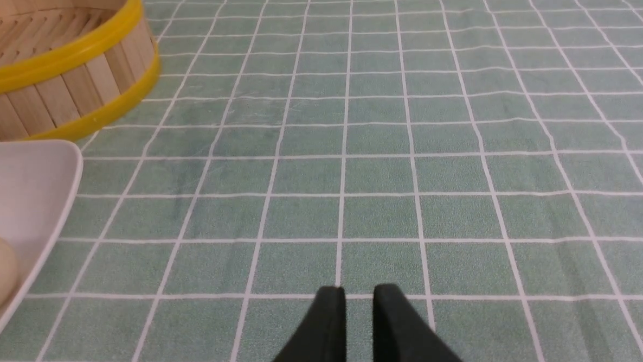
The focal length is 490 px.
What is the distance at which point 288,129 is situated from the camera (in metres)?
0.379

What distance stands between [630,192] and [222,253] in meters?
0.253

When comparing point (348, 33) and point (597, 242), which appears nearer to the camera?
point (597, 242)

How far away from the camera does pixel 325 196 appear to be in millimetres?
318

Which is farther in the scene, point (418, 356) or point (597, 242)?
point (597, 242)

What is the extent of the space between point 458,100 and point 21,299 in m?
0.320

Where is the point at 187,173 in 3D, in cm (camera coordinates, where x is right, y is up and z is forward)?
(-9.3, 0.5, 34.5)

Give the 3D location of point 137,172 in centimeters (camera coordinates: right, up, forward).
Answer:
(-12.9, 0.6, 35.0)

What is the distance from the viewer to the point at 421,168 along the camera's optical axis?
1.089 ft

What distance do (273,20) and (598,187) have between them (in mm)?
369

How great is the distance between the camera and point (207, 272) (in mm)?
277

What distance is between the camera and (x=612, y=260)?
0.860 feet

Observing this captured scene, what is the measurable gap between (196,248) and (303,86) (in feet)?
0.629

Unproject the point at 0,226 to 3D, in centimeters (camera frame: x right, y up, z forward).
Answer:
(-19.6, -2.8, 30.8)

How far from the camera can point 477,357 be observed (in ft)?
0.740

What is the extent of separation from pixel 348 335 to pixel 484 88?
10.07 inches

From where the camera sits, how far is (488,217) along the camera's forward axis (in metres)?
0.293

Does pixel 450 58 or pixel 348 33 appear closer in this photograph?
pixel 450 58

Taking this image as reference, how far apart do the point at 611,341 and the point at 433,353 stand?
192 mm

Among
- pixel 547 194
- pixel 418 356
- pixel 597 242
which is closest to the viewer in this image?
pixel 418 356

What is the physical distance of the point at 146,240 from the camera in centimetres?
29.9

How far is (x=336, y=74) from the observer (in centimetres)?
43.9

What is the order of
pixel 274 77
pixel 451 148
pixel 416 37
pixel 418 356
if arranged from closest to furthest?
1. pixel 418 356
2. pixel 451 148
3. pixel 274 77
4. pixel 416 37
